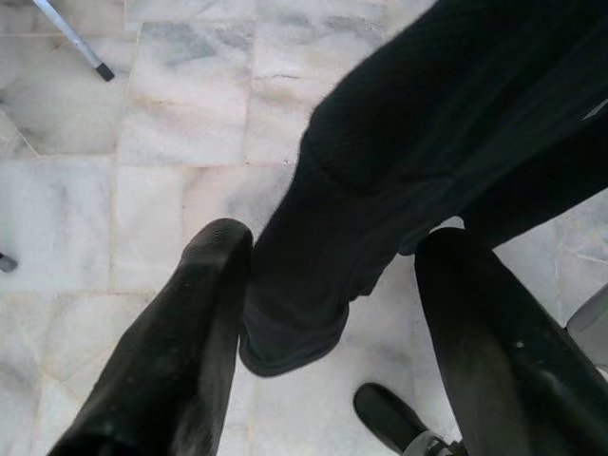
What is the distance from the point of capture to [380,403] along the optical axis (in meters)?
0.609

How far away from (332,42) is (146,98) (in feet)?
1.373

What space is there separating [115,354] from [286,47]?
861 millimetres

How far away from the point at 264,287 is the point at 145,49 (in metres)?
0.927

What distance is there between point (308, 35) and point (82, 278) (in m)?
0.680

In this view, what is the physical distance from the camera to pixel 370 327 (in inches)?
26.03

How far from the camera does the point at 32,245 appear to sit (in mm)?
738

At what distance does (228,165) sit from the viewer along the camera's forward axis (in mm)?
758

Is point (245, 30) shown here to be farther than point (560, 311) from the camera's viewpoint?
Yes

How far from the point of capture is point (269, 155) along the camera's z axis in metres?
0.759

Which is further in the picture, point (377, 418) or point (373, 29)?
point (373, 29)

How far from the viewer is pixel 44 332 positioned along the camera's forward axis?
2.270ft

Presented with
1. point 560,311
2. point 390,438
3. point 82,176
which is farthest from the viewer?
point 82,176

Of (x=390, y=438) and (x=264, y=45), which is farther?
(x=264, y=45)

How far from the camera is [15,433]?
65.1cm

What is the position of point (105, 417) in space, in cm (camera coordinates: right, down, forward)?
(-3.5, 3.2, 6.5)

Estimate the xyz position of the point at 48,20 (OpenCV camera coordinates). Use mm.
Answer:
(-604, -493, 887)

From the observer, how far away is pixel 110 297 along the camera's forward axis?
70.1cm

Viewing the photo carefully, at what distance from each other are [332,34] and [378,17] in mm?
109

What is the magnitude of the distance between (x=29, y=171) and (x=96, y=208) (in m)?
0.181

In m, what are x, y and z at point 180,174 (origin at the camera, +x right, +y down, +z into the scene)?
(-0.251, -0.112, 0.759)

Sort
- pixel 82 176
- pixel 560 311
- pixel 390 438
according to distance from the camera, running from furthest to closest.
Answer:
pixel 82 176 > pixel 560 311 > pixel 390 438

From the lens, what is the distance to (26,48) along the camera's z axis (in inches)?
34.26
